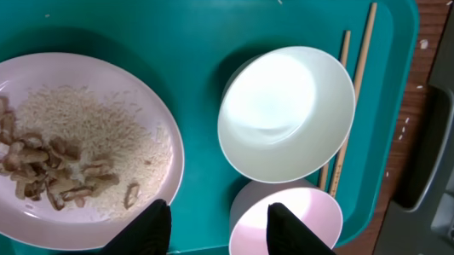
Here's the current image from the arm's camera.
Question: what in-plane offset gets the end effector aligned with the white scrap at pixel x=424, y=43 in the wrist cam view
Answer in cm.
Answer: 21 cm right, then 2 cm up

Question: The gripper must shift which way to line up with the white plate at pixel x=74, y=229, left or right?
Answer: Left

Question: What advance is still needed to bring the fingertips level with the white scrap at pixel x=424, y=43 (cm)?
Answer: Roughly 21 cm

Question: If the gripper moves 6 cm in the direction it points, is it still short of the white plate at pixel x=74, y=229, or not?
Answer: Yes

